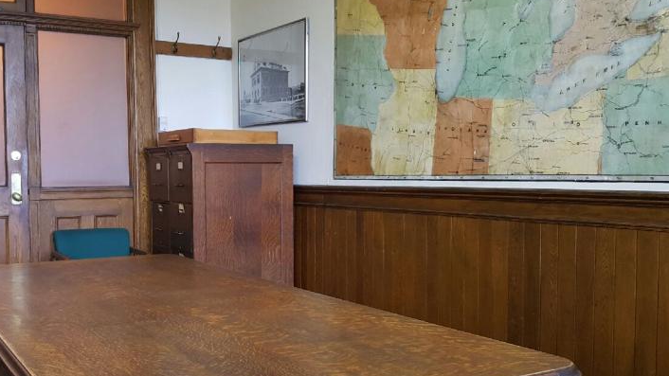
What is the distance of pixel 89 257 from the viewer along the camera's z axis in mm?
4031

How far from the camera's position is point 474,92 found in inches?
132

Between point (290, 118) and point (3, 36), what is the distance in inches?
75.4

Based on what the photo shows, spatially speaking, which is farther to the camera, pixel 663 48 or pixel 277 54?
pixel 277 54

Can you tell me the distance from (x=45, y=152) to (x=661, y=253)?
3.71m

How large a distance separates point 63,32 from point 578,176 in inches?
136

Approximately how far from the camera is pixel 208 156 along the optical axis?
4.22 meters

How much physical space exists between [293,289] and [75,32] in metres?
3.34

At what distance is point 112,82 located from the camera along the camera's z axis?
4908 millimetres

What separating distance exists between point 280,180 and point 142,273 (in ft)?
6.53

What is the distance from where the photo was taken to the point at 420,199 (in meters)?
3.63

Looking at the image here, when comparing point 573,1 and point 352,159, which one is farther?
point 352,159

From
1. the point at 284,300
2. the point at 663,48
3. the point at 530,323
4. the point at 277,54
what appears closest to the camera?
the point at 284,300

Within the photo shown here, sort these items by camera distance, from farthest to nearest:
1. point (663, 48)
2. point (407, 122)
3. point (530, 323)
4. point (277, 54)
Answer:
point (277, 54) > point (407, 122) > point (530, 323) > point (663, 48)

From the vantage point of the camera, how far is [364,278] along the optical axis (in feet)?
13.3

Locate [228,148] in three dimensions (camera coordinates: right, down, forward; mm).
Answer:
(-636, -240, 4292)

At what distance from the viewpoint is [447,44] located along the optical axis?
350 cm

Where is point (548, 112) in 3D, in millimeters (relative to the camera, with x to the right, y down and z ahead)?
(870, -308, 3032)

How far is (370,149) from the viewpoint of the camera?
3991mm

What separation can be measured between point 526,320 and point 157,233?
2.61 m

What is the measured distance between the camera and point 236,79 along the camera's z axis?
17.4ft

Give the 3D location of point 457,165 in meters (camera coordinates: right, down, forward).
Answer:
(0.57, -0.11, 3.45)

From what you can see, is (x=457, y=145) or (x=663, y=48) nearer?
(x=663, y=48)
